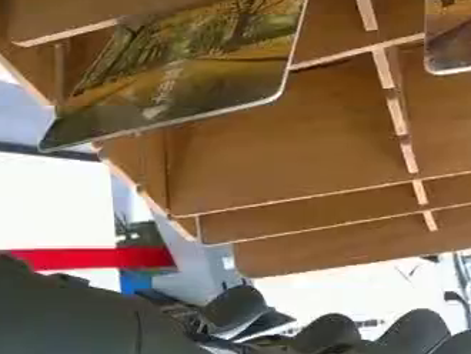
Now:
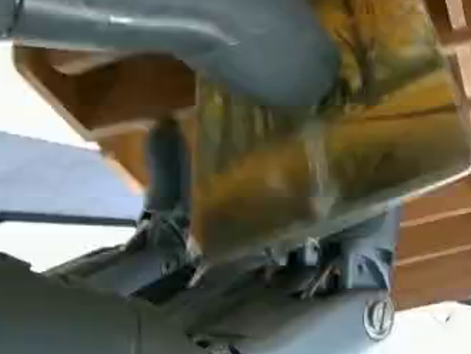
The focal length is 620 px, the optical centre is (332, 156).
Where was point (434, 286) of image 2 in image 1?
[370, 247]
